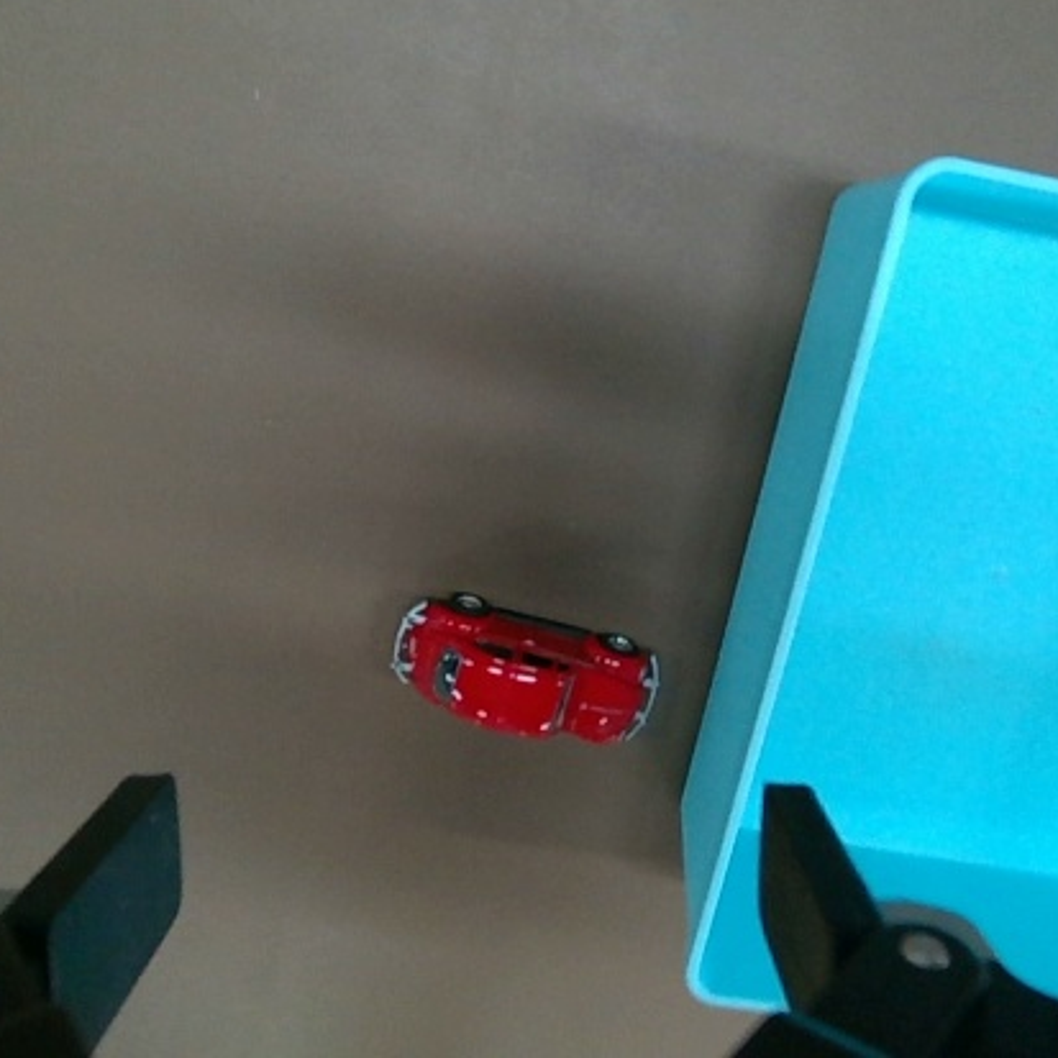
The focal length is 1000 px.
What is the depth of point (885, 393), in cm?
41.7
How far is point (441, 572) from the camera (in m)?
0.441
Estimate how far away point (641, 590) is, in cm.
44.3
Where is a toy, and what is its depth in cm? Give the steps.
Location: (513, 672)
Endpoints: (395, 638), (650, 707)
Apparent size = sqrt((650 - 395)**2 + (707 - 638)**2) = 264 px
True size ~ 11.6 cm
Distance from the camera = focal length * true size / apparent size = 1000 * 11.6 / 264 = 43.9 cm
